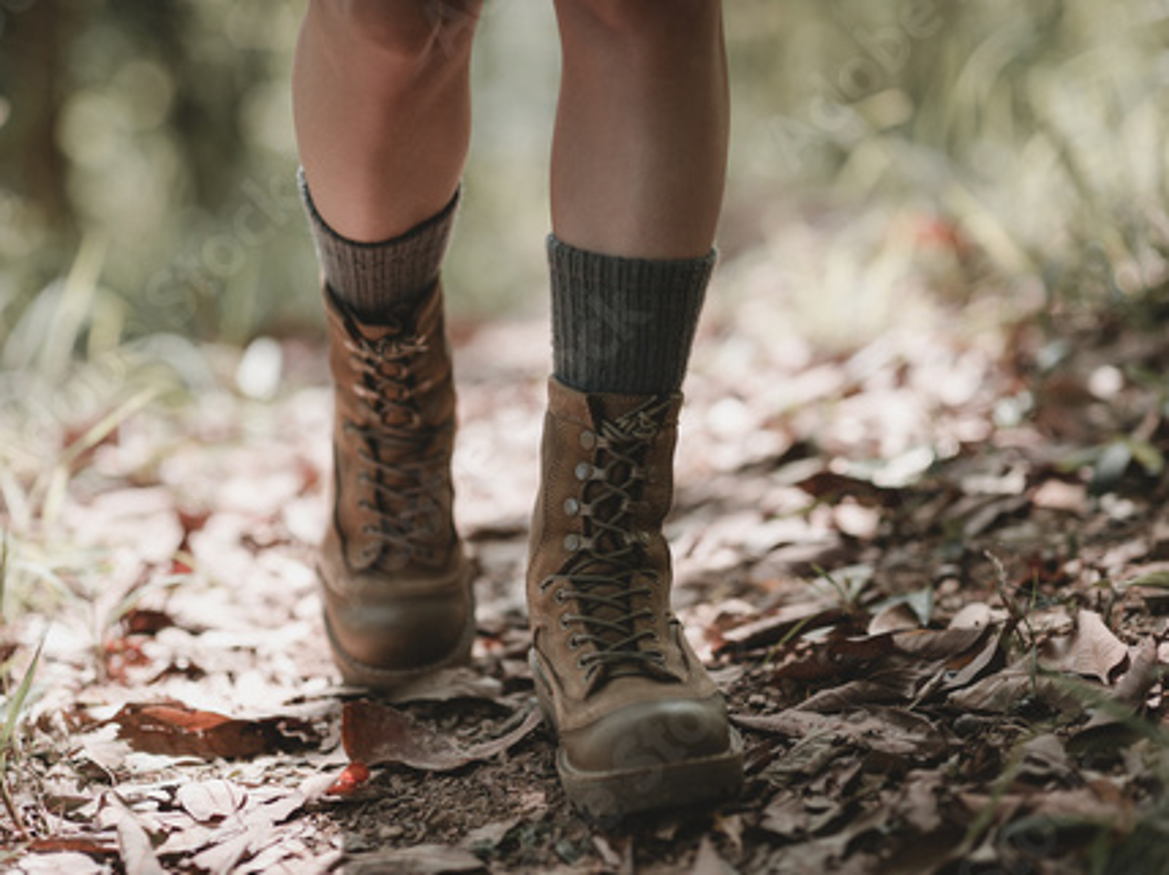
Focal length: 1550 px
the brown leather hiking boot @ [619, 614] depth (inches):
37.9
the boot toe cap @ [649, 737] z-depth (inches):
35.0
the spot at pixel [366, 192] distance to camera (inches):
41.1
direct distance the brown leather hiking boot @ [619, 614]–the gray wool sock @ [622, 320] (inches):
7.2
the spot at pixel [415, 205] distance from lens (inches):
42.0
